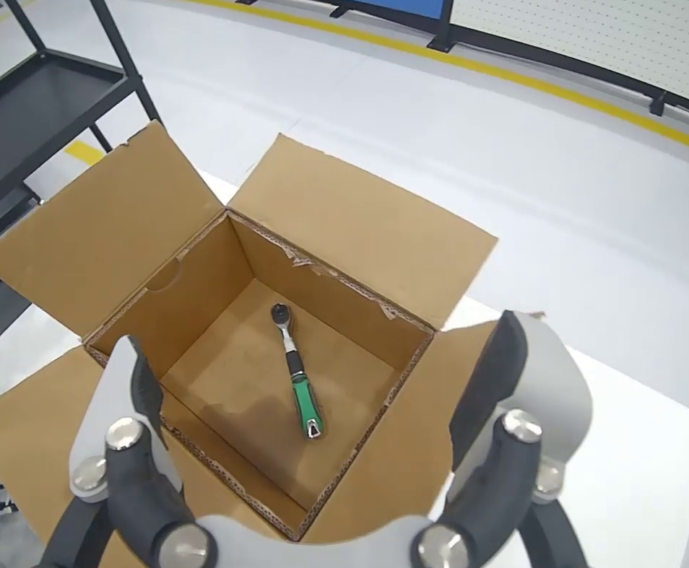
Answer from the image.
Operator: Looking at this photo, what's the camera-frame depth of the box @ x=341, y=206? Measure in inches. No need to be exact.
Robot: 16 in
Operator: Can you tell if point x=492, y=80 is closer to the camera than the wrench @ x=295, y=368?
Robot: no
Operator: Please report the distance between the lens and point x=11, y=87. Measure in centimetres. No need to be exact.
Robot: 74 cm
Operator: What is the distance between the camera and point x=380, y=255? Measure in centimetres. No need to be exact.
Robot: 38 cm
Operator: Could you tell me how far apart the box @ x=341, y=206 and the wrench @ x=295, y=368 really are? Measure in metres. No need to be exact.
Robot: 0.22 m
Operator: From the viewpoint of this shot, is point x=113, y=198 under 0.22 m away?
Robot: no
